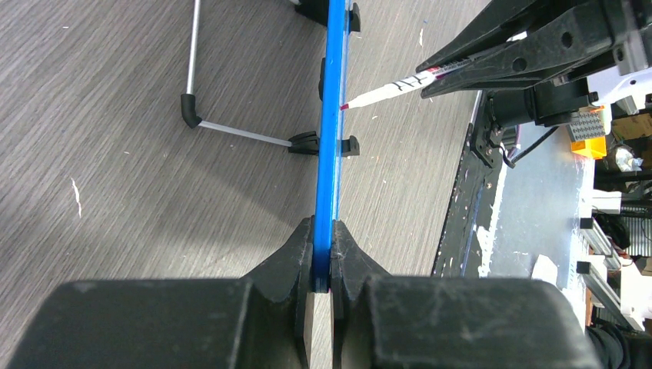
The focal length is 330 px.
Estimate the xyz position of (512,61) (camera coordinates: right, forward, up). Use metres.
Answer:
(0.109, 0.192, 0.073)

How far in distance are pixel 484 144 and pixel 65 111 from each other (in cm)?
53.6

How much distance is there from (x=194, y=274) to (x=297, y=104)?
7.15 inches

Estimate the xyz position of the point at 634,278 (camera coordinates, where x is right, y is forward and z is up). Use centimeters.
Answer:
(86.0, 91.5, -25.6)

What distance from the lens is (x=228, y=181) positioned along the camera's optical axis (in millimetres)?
278

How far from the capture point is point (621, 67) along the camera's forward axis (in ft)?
0.520

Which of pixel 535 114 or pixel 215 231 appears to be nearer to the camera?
pixel 215 231

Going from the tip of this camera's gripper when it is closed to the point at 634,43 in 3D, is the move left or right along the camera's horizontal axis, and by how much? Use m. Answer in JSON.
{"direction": "right", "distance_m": 0.145}

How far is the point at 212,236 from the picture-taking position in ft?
0.871

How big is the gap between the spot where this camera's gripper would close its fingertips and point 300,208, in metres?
0.171

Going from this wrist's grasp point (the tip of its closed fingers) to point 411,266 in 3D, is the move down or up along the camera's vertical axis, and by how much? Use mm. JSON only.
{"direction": "down", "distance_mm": 81}

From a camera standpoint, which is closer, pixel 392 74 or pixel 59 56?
pixel 59 56

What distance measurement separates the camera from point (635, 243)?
11.180 ft

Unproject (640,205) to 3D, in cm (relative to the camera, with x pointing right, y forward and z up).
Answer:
(307.9, 321.8, -18.4)

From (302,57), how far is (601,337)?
123.5 centimetres

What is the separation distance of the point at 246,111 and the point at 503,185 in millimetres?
481

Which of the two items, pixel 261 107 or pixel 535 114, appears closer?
pixel 261 107

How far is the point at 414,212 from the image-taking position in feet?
1.392

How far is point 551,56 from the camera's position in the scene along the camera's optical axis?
0.171 metres

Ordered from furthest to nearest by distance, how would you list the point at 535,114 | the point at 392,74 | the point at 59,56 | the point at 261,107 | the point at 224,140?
the point at 535,114 > the point at 392,74 > the point at 261,107 > the point at 224,140 > the point at 59,56

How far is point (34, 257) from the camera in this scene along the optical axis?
198mm

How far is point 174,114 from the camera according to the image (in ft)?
0.839

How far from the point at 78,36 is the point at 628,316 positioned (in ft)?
4.121

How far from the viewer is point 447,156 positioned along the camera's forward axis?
48.2 centimetres

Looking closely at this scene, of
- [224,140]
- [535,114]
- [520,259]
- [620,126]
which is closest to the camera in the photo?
[224,140]

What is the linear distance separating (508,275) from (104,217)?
585 millimetres

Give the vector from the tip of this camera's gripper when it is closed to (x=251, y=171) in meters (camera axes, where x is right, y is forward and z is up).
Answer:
(-0.063, 0.142, 0.031)
